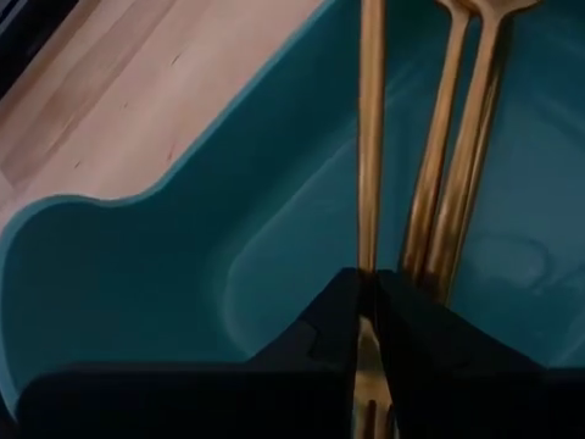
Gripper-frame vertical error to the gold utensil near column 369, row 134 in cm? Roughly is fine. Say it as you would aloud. up: four centimetres
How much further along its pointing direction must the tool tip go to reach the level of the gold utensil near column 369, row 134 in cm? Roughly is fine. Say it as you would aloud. three centimetres
